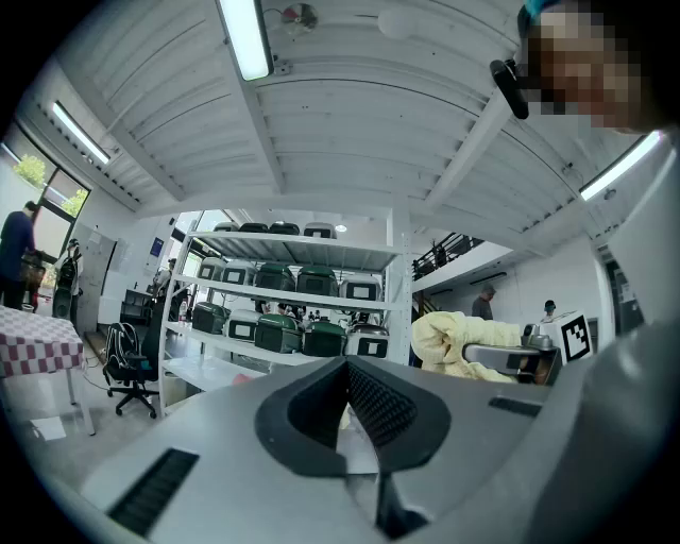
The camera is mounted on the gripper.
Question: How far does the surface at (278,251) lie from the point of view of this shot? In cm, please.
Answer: 146

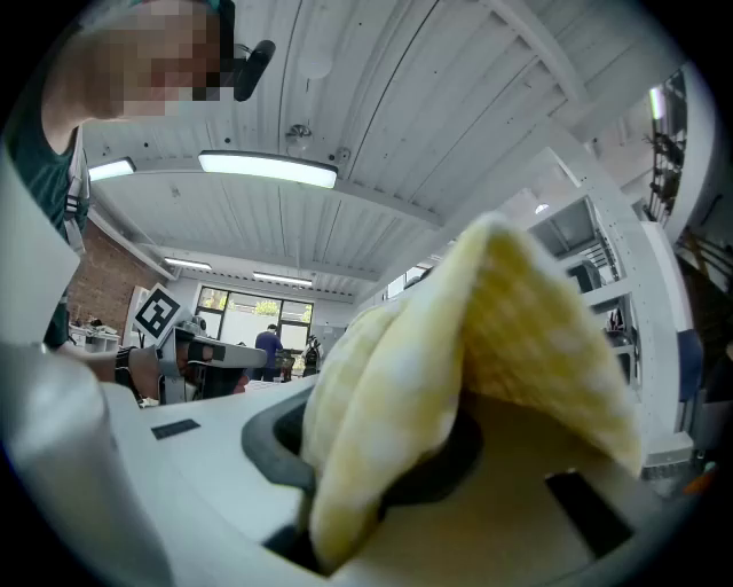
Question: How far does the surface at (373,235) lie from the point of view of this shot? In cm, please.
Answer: 262

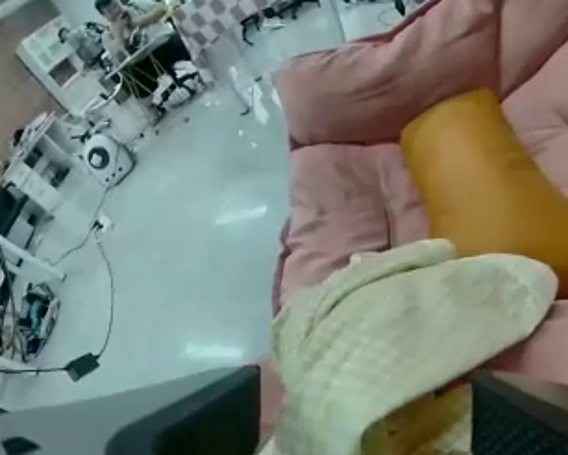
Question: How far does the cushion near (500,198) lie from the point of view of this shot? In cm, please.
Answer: 22

